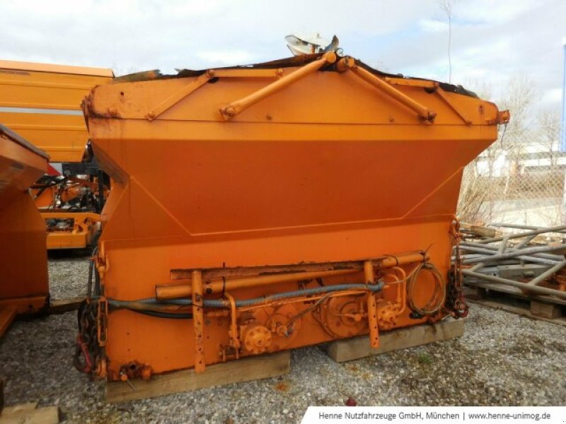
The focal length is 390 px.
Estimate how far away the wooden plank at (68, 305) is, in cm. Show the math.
Opposite edges: (48, 307), (81, 304)
Physical size ~ 32.4 cm
Apparent size = sqrt((81 - 48)**2 + (307 - 304)**2) = 33 px
Distance = focal length * physical size / apparent size = 390 * 32.4 / 33 = 382.9 cm
